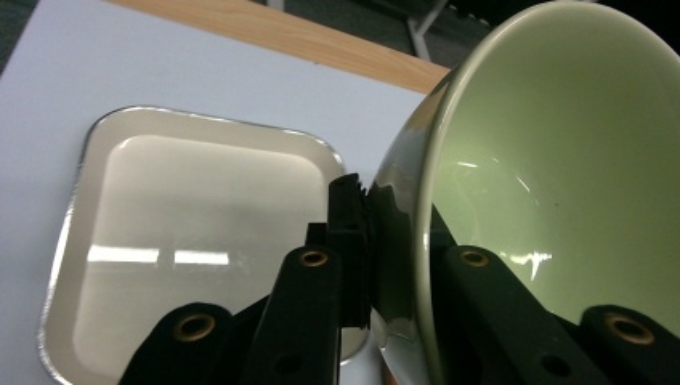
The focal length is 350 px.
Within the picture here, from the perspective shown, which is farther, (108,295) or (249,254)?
(249,254)

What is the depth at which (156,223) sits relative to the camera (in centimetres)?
18.8

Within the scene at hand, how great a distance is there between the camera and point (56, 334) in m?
0.14

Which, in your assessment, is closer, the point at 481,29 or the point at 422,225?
the point at 422,225

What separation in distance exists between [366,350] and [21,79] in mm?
252

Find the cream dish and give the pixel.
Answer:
(193, 241)

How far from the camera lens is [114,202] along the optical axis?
0.602 ft

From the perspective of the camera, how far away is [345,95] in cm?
31.8

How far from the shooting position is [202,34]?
0.912 ft

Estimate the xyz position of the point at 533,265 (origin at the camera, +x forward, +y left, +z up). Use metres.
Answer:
(0.165, -0.092, -0.034)

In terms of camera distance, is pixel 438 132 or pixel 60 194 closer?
pixel 438 132

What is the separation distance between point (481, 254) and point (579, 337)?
2.1cm

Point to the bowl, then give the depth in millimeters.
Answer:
[554,185], 164 millimeters

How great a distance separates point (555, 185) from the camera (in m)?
0.16

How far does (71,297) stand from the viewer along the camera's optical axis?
152 mm

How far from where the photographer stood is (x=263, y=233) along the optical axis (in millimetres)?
213

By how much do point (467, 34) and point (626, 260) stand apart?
227.8cm

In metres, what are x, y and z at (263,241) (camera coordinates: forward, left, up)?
(0.210, 0.046, -0.029)
